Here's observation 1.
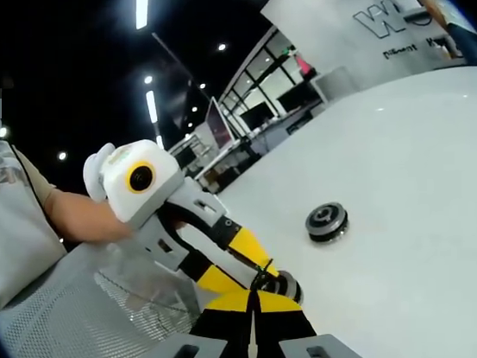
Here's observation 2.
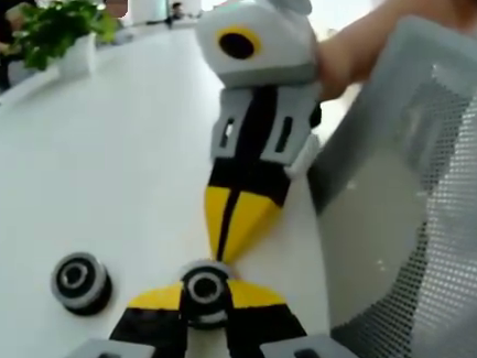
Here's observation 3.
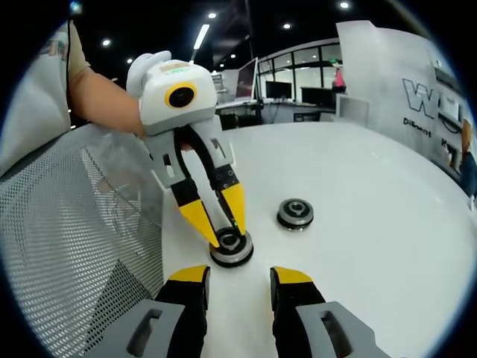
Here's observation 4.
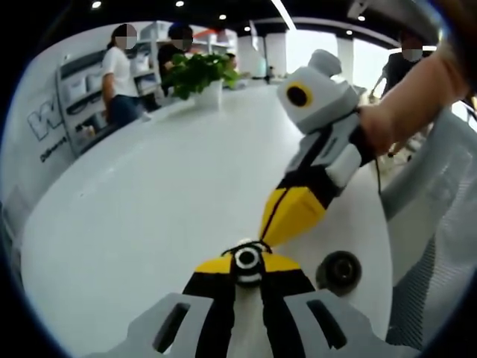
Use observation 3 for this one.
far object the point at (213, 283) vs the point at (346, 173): point at (346, 173)
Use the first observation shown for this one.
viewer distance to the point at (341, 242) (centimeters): 13.9
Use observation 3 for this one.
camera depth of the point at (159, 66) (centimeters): 9.6
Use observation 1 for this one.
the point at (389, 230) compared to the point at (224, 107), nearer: point at (389, 230)
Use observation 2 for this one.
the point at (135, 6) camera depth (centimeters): 345.3
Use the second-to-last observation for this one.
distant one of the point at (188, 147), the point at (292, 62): point at (292, 62)
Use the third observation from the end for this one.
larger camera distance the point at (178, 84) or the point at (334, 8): point at (334, 8)
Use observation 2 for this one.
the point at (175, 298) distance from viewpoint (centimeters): 8.9
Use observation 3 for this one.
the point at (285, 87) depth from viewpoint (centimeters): 217.6
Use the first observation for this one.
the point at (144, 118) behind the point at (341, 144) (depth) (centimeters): 290.2
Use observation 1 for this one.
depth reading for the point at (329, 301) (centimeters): 9.7
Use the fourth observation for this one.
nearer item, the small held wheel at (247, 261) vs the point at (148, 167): small held wheel at (247, 261)
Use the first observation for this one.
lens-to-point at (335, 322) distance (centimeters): 7.9
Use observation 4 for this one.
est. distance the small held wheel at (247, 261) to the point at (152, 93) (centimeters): 276.0
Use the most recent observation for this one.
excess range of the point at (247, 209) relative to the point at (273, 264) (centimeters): 9.9
